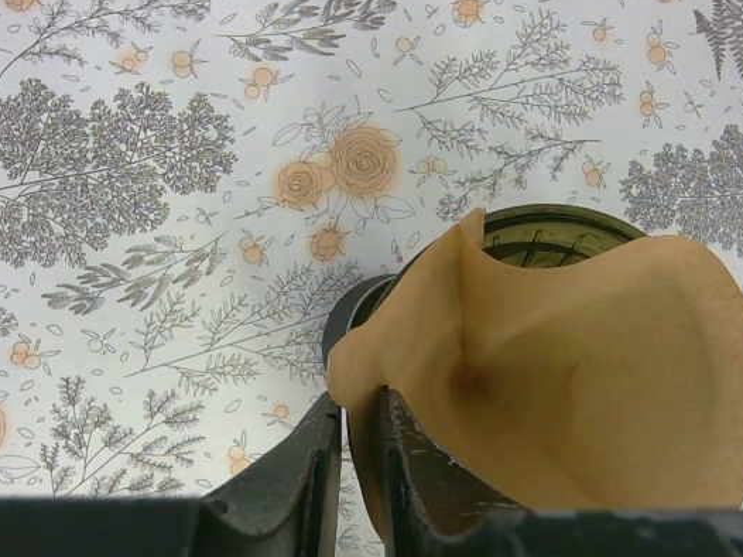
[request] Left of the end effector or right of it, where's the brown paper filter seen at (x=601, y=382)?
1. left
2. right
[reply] 2.
